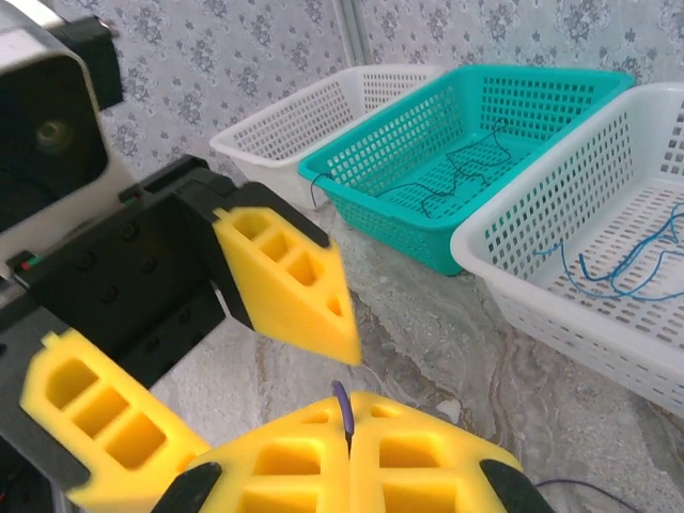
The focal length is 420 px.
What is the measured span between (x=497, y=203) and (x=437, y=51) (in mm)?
445

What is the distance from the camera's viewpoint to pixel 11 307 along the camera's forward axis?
11.3 centimetres

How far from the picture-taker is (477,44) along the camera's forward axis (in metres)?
0.631

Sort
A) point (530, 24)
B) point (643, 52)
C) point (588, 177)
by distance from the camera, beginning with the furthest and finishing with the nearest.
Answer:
point (530, 24) > point (643, 52) > point (588, 177)

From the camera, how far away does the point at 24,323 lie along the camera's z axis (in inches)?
4.31

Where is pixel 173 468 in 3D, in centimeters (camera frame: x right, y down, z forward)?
(-3.9, 4.9, 9.5)

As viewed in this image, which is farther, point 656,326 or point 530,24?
point 530,24

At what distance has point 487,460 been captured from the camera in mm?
62

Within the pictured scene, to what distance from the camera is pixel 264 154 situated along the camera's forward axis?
2.514ft

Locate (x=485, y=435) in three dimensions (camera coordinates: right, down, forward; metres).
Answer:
(0.111, 0.139, 0.323)

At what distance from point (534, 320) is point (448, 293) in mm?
120

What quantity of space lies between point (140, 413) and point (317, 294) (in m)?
0.057

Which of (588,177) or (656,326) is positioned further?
(588,177)

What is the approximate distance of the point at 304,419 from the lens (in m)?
0.079

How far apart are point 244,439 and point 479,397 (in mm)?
319

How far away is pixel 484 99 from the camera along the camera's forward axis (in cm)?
64.7

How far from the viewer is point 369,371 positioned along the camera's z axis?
0.397 metres
